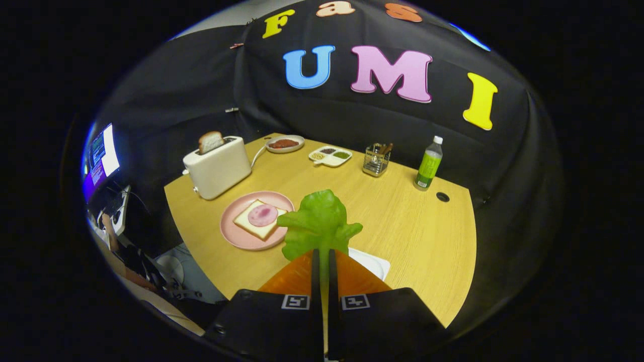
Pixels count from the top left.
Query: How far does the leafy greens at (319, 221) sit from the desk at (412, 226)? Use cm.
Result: Around 32.6 centimeters
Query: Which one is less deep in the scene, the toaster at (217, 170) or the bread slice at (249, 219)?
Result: The bread slice
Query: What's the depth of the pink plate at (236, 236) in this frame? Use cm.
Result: Around 33.3 centimeters
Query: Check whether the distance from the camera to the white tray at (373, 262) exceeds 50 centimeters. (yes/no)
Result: No
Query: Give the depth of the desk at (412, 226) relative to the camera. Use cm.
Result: Around 37.2 centimeters
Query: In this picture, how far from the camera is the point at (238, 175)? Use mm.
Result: Around 516 millimeters
